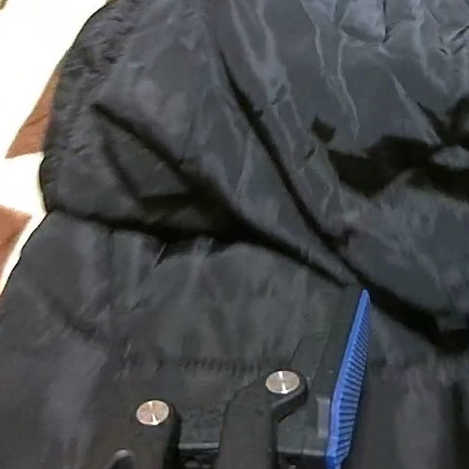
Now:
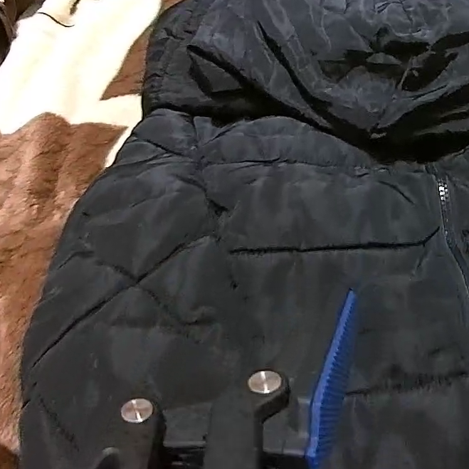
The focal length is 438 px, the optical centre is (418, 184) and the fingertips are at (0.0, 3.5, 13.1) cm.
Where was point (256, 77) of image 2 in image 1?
[212, 174]
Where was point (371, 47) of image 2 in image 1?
[439, 134]
